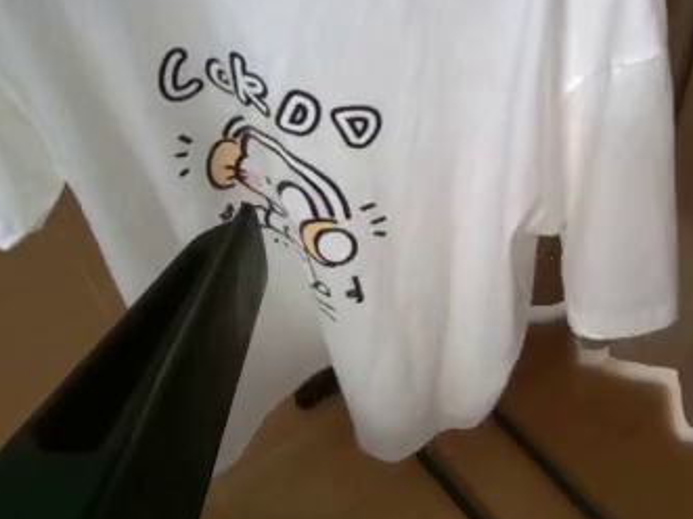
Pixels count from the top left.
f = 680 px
Prompt: How far away from the viewer does the surface at (574, 459) sit (feet)?
Response: 3.8 feet.

Prompt: Between the surface at (599, 417) and the surface at (57, 279), what's the distance (feet)?
Response: 3.9 feet.

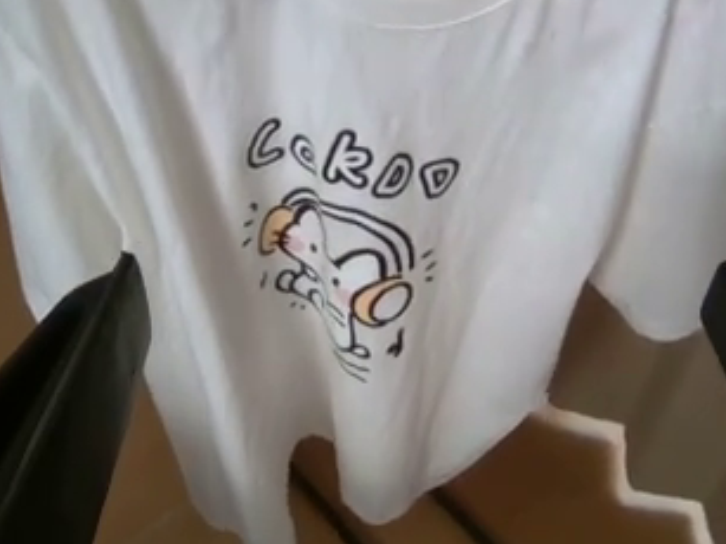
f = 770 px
Prompt: How far away from the viewer does the surface at (128, 523) sit (feet)?
Response: 4.0 feet.

Prompt: Between the surface at (1, 341) and the surface at (128, 523), what's the distance (feet)?
Response: 1.5 feet.

